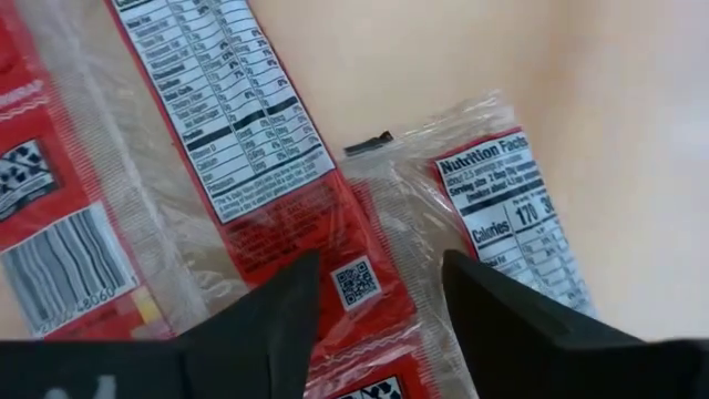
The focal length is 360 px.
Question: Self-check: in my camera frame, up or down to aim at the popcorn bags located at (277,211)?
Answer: Up

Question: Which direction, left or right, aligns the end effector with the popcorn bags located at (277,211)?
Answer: Left

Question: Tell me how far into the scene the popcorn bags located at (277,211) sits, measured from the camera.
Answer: ~10.4 cm

